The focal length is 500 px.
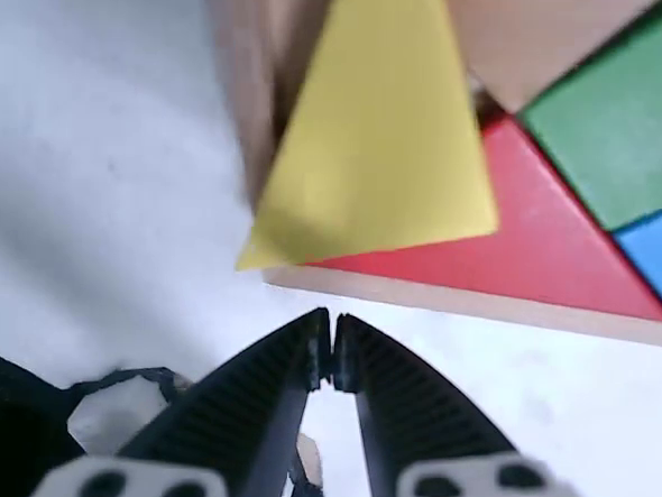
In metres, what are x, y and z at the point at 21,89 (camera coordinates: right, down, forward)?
(-0.081, -0.042, 0.137)

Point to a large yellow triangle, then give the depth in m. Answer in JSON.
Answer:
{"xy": [375, 144], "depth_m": 0.110}

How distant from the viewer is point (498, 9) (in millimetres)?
90

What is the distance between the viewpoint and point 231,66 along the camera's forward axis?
0.378 feet

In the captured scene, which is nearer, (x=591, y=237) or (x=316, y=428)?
(x=591, y=237)

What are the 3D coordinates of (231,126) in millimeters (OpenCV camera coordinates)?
(-24, -30, 125)

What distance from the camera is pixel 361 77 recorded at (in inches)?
4.01

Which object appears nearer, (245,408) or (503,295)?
(245,408)

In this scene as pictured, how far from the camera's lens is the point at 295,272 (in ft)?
0.511

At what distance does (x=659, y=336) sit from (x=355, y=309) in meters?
0.083

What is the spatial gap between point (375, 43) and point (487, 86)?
2.4 centimetres

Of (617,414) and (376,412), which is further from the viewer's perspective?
(617,414)

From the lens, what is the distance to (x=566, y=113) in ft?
0.321

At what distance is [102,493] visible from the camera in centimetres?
7.3

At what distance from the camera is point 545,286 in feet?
0.419

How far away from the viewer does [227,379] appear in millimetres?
103

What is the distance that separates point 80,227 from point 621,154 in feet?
0.516

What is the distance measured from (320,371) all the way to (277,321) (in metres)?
0.056
